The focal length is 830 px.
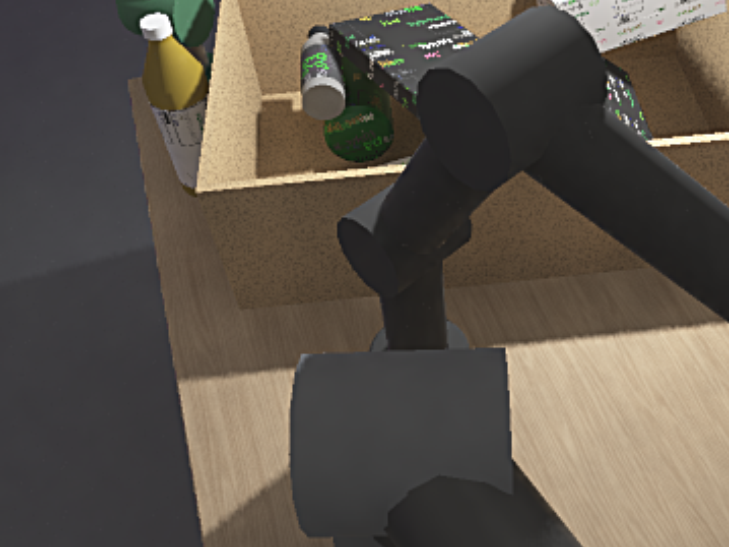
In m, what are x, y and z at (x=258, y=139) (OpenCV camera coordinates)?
(-0.136, -0.173, 1.130)

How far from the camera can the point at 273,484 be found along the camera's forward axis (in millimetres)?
775

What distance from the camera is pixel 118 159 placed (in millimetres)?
2388

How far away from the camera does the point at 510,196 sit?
822 mm

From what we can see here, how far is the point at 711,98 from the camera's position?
40.61 inches

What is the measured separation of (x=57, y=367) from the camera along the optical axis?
190.2 centimetres

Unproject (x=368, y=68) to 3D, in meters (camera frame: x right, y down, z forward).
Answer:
(0.007, -0.231, 0.972)

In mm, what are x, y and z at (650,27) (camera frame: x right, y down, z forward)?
(302, -258, 877)

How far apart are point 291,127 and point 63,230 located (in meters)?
1.26

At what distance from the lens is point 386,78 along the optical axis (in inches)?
37.20

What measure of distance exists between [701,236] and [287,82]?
786 mm

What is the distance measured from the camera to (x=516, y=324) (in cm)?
87.0

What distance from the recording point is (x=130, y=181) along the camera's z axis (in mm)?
2316

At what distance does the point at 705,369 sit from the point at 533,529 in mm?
484

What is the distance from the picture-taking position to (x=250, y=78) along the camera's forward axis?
112.5 cm
